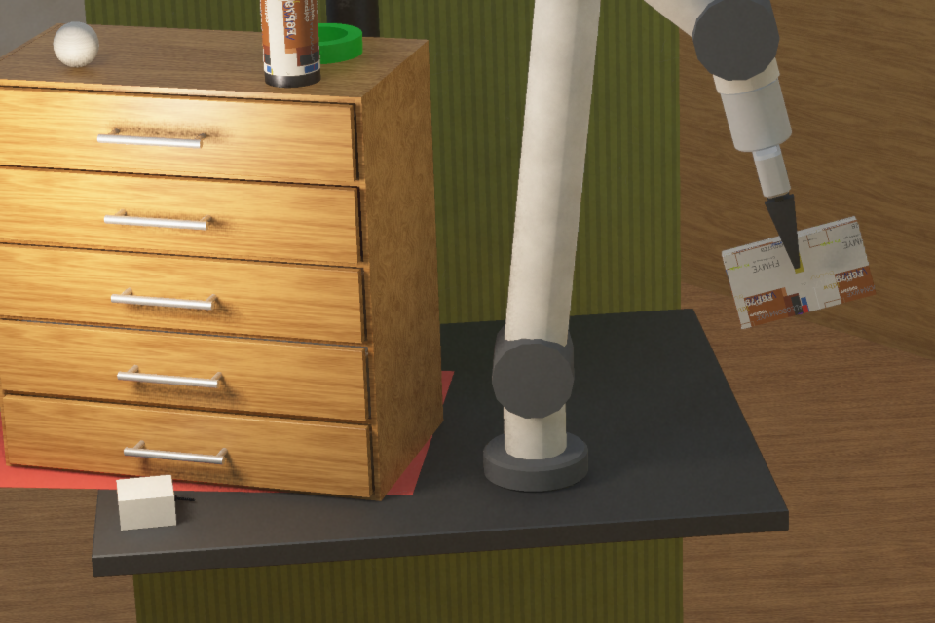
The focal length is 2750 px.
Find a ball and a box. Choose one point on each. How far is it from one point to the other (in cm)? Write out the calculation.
Ball: at (76, 44), depth ~ 340.1 cm
Box: at (804, 286), depth ~ 338.0 cm
Offset in the image plane ~ 94.7 cm
Depth offset = 340.1 - 338.0 = 2.1 cm
Distance = sqrt(offset in the image plane**2 + depth offset**2) = sqrt(94.7**2 + 2.1**2) = 94.7 cm
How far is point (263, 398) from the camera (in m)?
3.431
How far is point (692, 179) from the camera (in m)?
6.627
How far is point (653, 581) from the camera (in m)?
4.413
